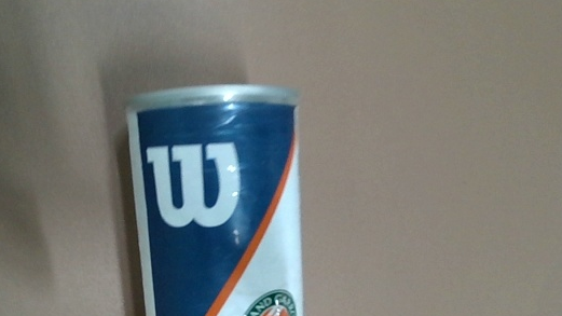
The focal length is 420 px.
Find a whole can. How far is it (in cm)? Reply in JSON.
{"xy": [214, 147], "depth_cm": 15.0}
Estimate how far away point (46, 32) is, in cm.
19.2
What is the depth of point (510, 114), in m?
0.30
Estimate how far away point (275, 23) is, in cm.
22.9
